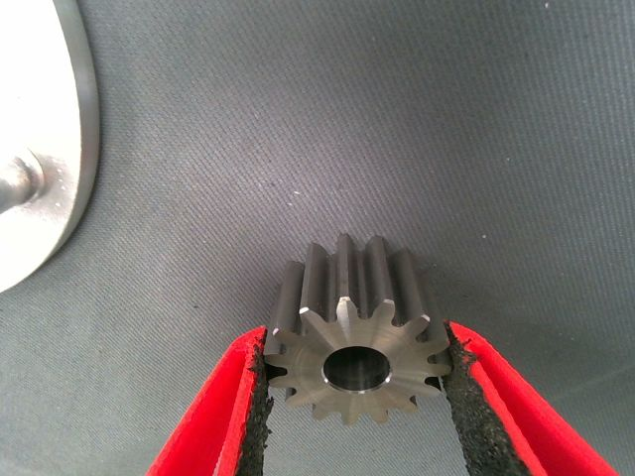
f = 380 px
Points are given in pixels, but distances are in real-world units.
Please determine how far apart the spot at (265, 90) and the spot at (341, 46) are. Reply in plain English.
1.8 centimeters
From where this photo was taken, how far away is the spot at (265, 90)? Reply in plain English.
7.9 centimeters from the camera.
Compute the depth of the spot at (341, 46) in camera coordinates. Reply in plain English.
Depth: 7.4 centimeters.
